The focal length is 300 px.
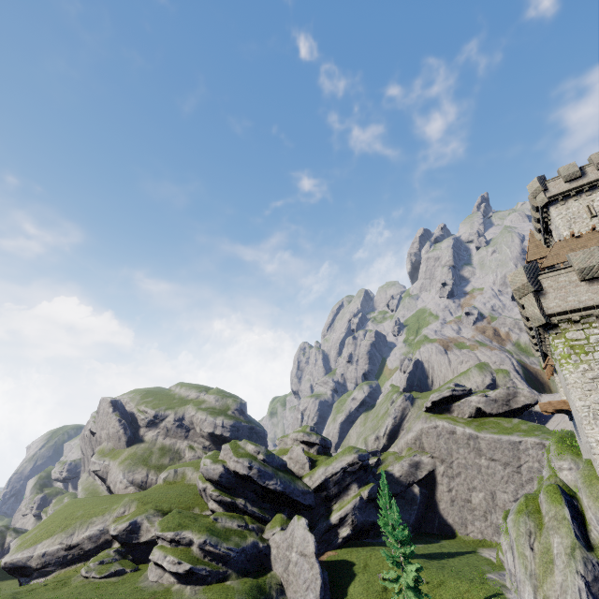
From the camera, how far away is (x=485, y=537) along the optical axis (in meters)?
45.8

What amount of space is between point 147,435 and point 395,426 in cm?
5777

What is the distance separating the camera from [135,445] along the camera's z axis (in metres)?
67.6

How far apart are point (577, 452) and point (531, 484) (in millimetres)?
14925

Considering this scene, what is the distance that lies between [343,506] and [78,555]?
3879 centimetres

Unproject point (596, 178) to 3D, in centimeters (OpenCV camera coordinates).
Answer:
(2913, -1188, 2936)

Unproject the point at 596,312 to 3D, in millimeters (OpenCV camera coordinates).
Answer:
(17162, 730, 17297)

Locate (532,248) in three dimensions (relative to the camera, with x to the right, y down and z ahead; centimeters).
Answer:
(3334, -731, 4294)

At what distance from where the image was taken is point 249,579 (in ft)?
122

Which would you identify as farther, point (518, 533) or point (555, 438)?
point (555, 438)

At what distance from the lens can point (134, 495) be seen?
50062 millimetres

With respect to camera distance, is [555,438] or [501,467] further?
[501,467]

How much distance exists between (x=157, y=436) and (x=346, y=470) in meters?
45.6

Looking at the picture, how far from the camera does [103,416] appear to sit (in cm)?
7238

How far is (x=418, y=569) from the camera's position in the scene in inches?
1177

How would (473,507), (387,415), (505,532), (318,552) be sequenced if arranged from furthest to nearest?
(387,415) > (473,507) > (318,552) > (505,532)

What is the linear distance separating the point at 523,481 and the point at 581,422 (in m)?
36.7

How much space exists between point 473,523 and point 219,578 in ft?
128

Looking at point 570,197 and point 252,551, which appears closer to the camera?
point 570,197

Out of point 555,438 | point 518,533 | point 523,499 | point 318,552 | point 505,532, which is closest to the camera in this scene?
point 518,533

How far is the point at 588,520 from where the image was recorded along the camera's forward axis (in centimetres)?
1627

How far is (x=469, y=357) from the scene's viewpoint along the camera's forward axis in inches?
3142

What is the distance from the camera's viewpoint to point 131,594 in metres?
33.4
